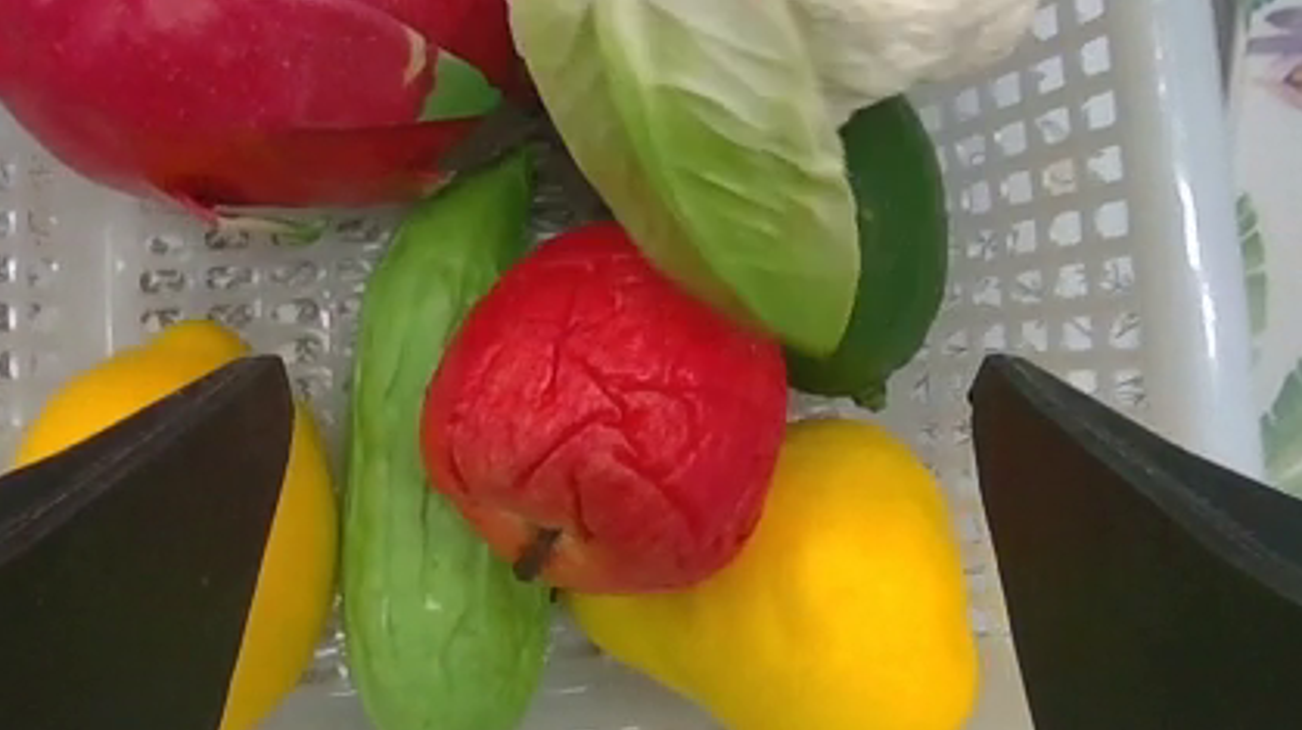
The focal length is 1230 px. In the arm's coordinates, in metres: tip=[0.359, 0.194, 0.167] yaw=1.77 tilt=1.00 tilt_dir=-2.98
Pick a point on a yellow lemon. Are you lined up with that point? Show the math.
Yellow lemon: pixel (828, 647)
Where the gripper would land, going straight down: (609, 391)
Error right in the image ≈ 0.043 m
Error up in the image ≈ -0.048 m
Image right, in the arm's axes = (cos(yaw), sin(yaw)) = (cos(1.77), sin(1.77)) = (-0.198, 0.980)
Image up, in the arm's axes = (-sin(yaw), cos(yaw)) = (-0.980, -0.198)
Move = error right × image right + error up × image up = 0.043 × (-0.198, 0.980) + (-0.048) × (-0.980, -0.198) = (0.039, 0.052) m
New position = tip + move = (0.359, 0.194) + (0.039, 0.052) = (0.398, 0.246) m
Distance to move = √(0.039² + 0.052²) = 0.065 m
Lined up (within 0.02 m)? 0.065 ≥ 0.02, so no
